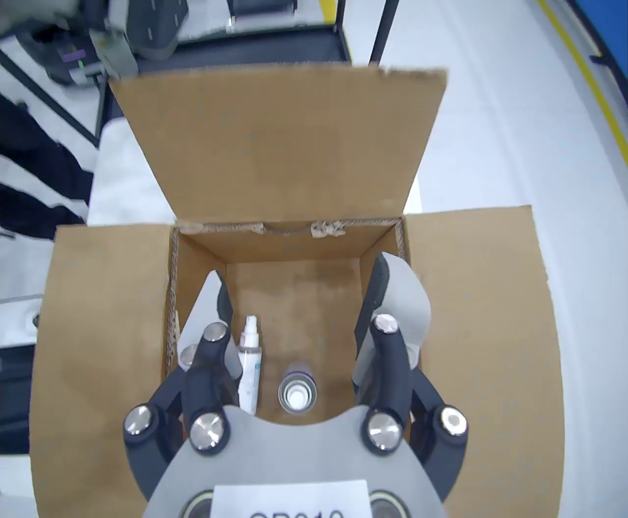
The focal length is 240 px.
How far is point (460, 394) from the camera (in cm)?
19.8
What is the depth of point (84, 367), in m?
0.20
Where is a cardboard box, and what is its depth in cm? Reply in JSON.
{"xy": [251, 155], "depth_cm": 17.9}
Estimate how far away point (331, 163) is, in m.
0.18
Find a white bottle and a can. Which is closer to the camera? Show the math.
White bottle: pixel (249, 351), depth ≈ 32.5 cm
Can: pixel (297, 387), depth ≈ 24.2 cm
Comparison: 24.2 < 32.5
Closer to the camera: can
